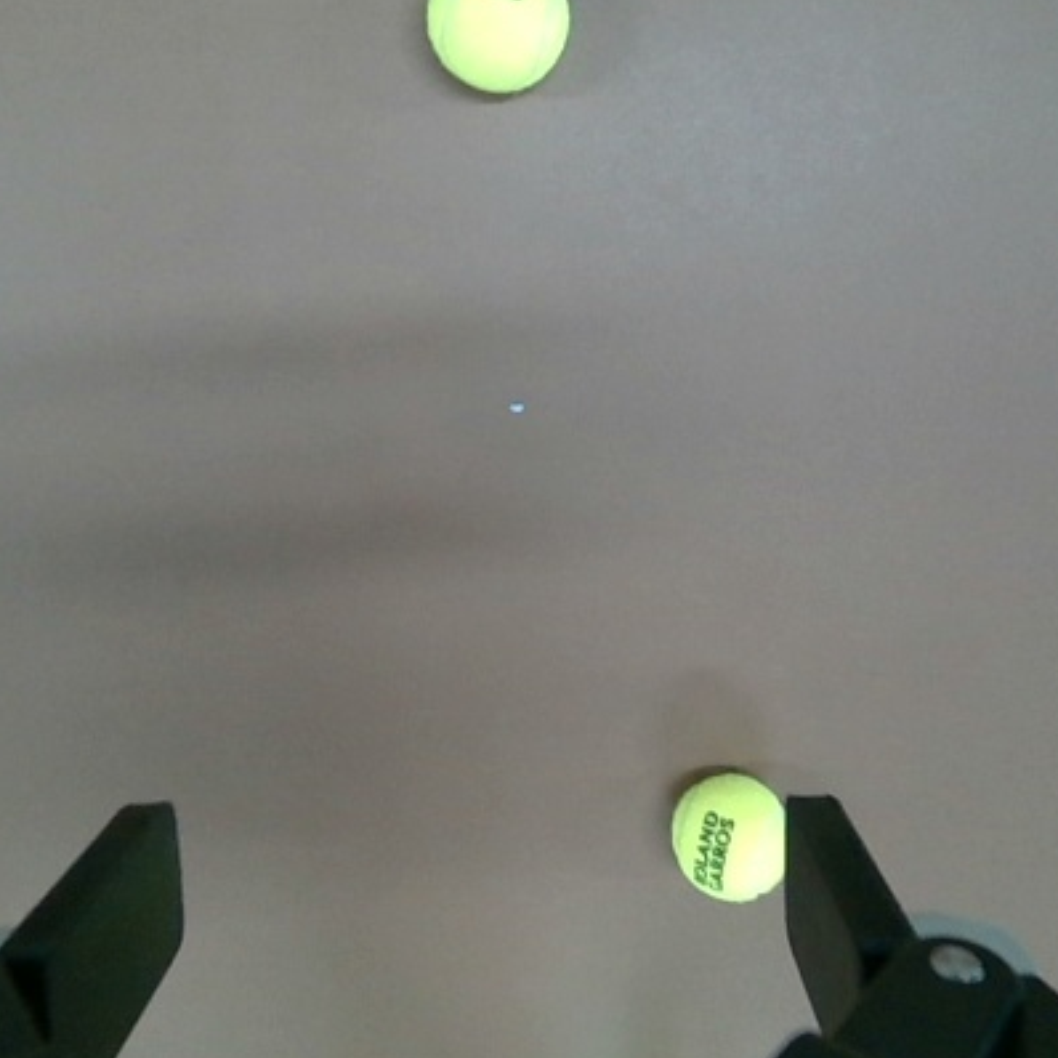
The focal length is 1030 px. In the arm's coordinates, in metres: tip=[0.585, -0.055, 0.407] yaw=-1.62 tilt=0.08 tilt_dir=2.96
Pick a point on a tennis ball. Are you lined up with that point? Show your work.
Tennis ball: pixel (495, 3)
Spot straight below the gripper: (531, 402)
Gap right in the picture ≈ -0.013 m
Gap up in the picture ≈ 0.196 m
Picture right, in the arm's axes = (cos(yaw), sin(yaw)) = (cos(-1.62), sin(-1.62)) = (-0.049, -0.999)
Picture up, in the arm's axes = (-sin(yaw), cos(yaw)) = (0.999, -0.049)
Move = gap right · picture right + gap up · picture up = -0.013 · (-0.049, -0.999) + 0.196 · (0.999, -0.049) = (0.196, 0.003) m
Target = tip + move = (0.585, -0.055) + (0.196, 0.003) = (0.781, -0.052) m
Distance to move = √(0.196² + 0.003²) = 0.196 m
Lined up (within 0.02 m)? 0.196 ≥ 0.02, so no
